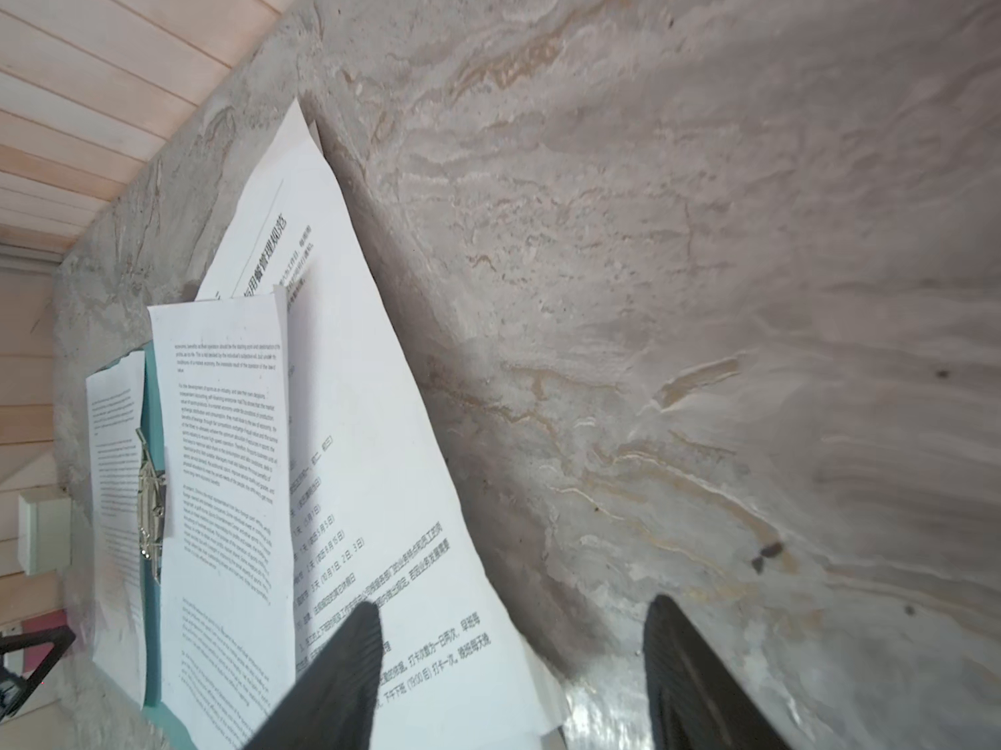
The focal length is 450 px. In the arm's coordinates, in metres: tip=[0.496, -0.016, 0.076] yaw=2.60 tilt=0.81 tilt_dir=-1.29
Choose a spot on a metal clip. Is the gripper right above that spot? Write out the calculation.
Metal clip: pixel (152, 479)
Where the gripper would land: (611, 549)
Gap right in the picture ≈ -0.387 m
Gap up in the picture ≈ -0.018 m, ignoring height (the point only appears above the landing spot because of the viewpoint)
Picture right, in the arm's axes = (cos(yaw), sin(yaw)) = (cos(2.60), sin(2.60)) = (-0.857, 0.516)
Picture up, in the arm's axes = (-sin(yaw), cos(yaw)) = (-0.516, -0.857)
Move = gap right * picture right + gap up * picture up = -0.387 * (-0.857, 0.516) + (-0.018) * (-0.516, -0.857) = (0.341, -0.184) m
Goal = tip + move = (0.496, -0.016) + (0.341, -0.184) = (0.837, -0.200) m
Length of the move = sqrt(0.341^2 + (-0.184)^2) = 0.387 m
Lined up (within 0.02 m)? 0.387 >= 0.02, so no
